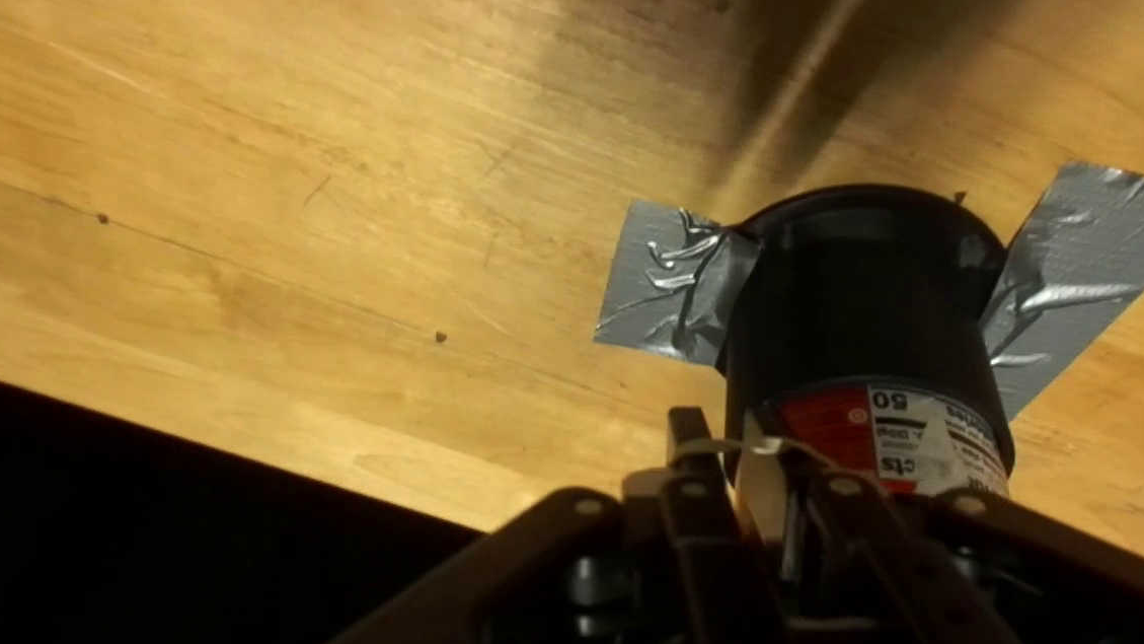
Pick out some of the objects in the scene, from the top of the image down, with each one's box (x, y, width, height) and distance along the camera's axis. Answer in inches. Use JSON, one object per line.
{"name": "black cylindrical container", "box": [719, 186, 295, 308], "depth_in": 7.9}
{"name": "silver duct tape strip", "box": [594, 201, 164, 164], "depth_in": 10.2}

